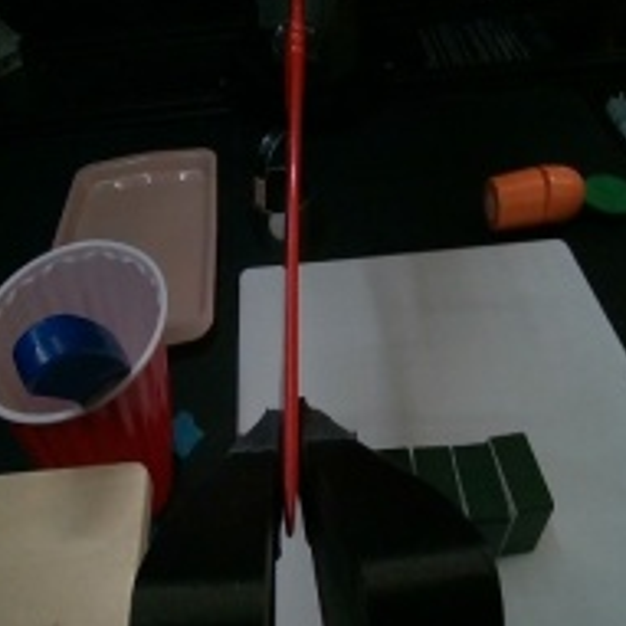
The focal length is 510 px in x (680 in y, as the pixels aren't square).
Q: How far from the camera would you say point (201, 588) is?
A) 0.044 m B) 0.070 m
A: B
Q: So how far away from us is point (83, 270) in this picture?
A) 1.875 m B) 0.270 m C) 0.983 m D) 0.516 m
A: B
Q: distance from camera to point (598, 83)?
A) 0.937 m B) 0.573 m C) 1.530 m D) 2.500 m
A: B
